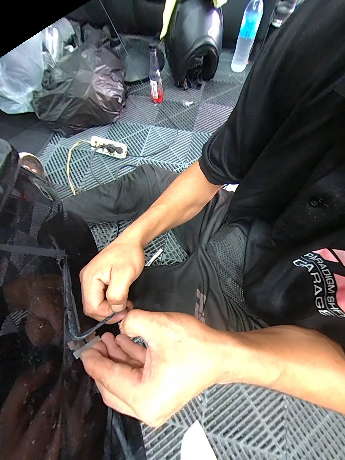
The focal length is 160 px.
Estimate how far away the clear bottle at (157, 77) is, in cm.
71.3
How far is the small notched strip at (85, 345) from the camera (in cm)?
18.7
